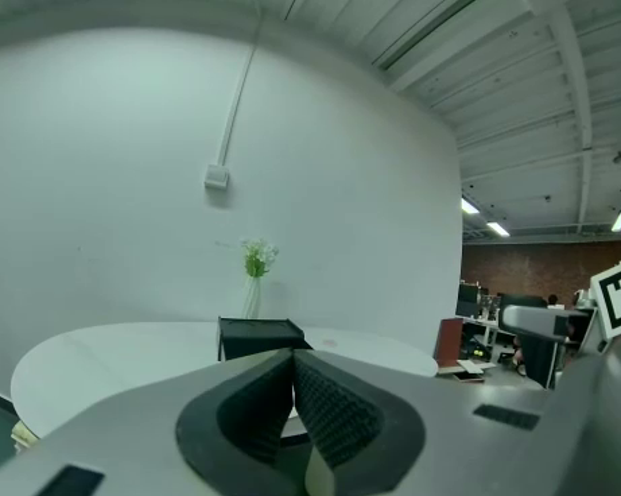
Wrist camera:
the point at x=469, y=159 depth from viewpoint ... 201 cm
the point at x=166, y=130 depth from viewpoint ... 68 cm
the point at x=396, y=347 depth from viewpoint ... 76 cm
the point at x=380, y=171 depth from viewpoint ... 117 cm
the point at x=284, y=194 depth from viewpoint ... 90 cm
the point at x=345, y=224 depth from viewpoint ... 104 cm
